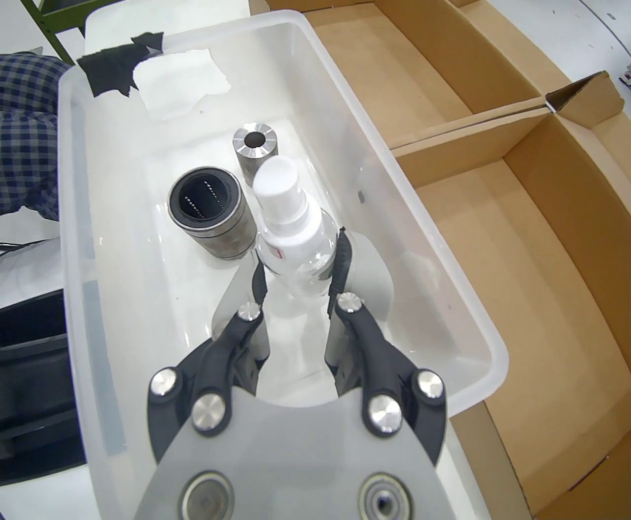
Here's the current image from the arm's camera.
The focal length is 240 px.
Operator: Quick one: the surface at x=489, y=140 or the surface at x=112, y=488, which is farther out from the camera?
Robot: the surface at x=489, y=140
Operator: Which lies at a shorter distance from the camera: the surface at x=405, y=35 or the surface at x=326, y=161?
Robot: the surface at x=326, y=161
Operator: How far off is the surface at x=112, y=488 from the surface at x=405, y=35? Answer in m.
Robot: 0.528 metres
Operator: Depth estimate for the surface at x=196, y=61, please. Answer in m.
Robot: 0.181 metres
